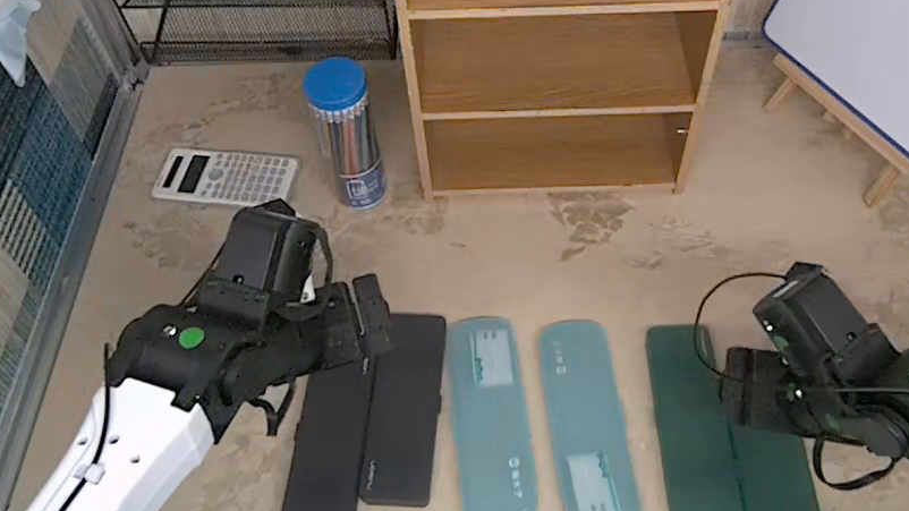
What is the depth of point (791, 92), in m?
1.11
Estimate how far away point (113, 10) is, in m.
1.02
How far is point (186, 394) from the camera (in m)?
0.51
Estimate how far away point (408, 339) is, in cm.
93.3
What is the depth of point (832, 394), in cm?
64.4
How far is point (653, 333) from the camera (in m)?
0.94
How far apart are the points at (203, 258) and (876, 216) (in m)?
0.82
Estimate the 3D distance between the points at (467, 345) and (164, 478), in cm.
46.6
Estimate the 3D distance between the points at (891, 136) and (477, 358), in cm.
54.9
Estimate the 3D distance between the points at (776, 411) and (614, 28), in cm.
46.6
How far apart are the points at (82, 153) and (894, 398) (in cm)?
102.8
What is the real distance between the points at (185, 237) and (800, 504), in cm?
74.3
